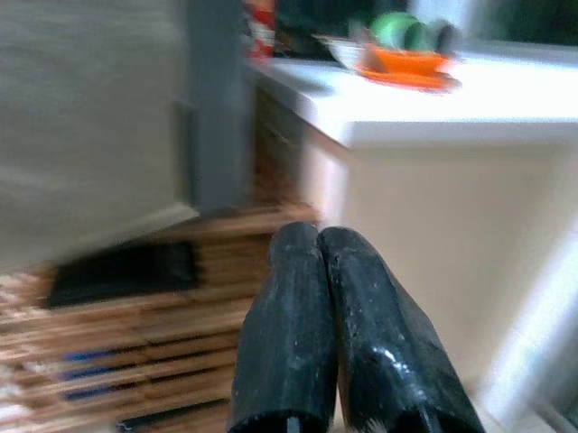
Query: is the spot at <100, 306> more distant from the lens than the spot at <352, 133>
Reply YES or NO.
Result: YES
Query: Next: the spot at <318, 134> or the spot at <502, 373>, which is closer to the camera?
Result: spot at <318, 134>
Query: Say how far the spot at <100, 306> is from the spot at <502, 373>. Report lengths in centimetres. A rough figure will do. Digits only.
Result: 88
